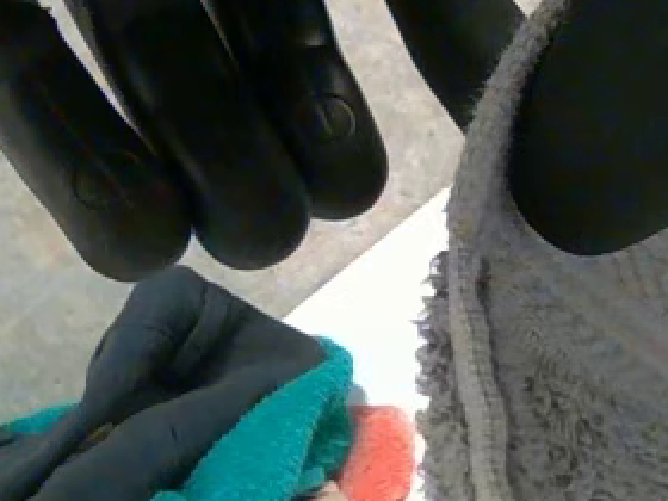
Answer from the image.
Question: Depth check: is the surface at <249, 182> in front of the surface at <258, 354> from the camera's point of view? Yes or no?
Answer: Yes

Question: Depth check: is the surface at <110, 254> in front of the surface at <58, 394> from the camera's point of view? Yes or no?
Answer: Yes

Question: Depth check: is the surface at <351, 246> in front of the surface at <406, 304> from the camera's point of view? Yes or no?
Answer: No

